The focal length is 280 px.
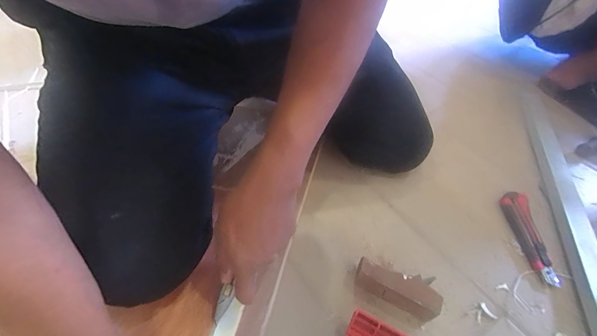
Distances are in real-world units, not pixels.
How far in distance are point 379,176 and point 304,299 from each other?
263 mm

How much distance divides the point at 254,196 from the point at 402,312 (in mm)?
272

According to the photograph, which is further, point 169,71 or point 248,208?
point 169,71

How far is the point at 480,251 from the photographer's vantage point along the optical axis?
1.447ft

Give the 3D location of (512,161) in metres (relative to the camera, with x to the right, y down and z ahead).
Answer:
(0.422, -0.012, 0.558)

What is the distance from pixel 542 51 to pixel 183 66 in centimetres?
92.6

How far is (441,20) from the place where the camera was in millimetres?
1330

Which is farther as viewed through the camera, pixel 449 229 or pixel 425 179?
pixel 425 179

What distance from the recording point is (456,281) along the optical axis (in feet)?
1.353

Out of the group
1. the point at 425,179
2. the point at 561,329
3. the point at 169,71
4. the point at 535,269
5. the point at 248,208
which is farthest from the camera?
the point at 425,179

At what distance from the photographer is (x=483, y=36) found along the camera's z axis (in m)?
1.077

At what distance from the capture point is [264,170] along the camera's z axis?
0.270m

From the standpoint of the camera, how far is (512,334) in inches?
14.39

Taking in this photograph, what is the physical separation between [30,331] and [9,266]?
65 mm

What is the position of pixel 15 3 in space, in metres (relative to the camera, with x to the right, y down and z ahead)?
(-0.292, -0.169, 0.292)

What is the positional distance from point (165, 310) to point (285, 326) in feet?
0.490

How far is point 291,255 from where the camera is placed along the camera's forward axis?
0.436m

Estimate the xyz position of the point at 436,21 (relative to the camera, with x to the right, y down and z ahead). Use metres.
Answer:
(0.658, -0.699, 1.348)

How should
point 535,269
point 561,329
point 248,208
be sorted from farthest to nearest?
point 535,269
point 561,329
point 248,208

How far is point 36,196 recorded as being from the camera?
8.16 inches

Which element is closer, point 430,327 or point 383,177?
point 430,327

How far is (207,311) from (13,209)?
225 mm

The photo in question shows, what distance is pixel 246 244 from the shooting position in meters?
0.284
